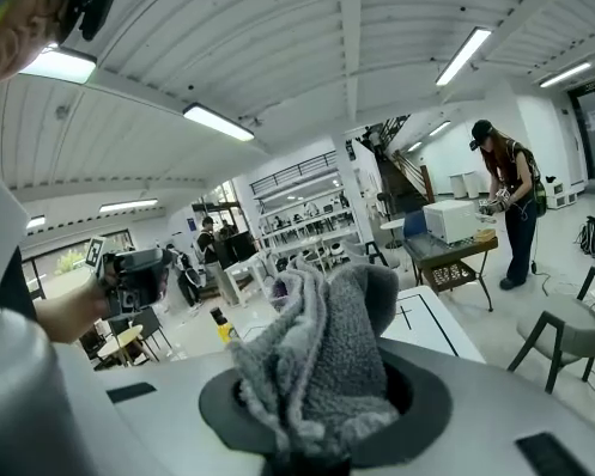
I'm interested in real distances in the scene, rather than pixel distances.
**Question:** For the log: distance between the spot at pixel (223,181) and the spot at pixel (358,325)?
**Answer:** 4.88 meters.

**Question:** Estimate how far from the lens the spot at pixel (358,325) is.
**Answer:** 0.07 meters.

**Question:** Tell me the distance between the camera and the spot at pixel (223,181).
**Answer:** 4.34 meters.

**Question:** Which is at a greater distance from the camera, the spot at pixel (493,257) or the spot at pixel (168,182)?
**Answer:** The spot at pixel (168,182).

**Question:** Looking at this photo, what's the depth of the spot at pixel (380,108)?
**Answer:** 2.99 meters.

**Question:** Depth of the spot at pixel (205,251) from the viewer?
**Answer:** 3.18 meters.

